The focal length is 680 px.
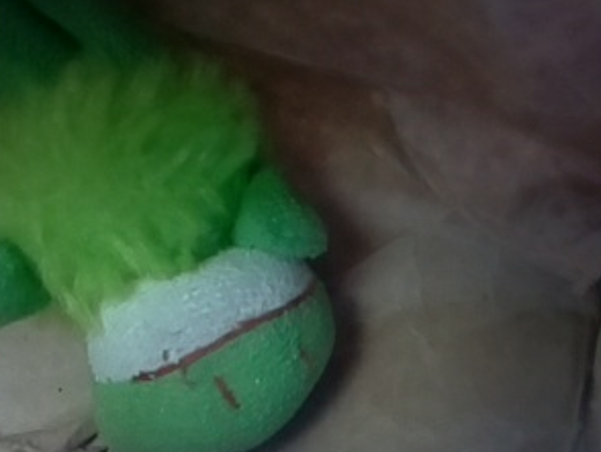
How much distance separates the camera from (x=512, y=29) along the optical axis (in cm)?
7.5

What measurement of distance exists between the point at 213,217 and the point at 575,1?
0.169 feet

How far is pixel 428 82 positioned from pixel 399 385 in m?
0.05

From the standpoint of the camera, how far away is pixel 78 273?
90mm

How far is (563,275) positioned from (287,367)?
0.05 m

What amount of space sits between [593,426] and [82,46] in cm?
9.5

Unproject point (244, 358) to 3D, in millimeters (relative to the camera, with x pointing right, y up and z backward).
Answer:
(-7, -17, -87)

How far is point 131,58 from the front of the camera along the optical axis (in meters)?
0.10

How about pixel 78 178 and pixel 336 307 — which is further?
pixel 336 307

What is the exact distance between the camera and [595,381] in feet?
0.34

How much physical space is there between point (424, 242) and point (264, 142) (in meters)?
0.04

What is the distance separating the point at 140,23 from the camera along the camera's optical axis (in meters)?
0.10

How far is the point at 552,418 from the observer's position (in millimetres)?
105

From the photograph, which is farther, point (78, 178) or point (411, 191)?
point (411, 191)

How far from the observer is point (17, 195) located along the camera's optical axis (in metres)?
0.09

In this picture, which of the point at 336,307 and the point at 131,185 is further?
the point at 336,307

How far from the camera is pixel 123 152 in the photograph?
0.09 meters

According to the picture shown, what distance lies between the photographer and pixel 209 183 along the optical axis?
9.3 centimetres

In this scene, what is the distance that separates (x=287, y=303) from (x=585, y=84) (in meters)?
0.05

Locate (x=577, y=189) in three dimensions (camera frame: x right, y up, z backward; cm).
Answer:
(4.0, 0.6, -9.5)

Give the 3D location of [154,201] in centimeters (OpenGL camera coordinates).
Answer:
(-1.9, 0.3, -9.0)
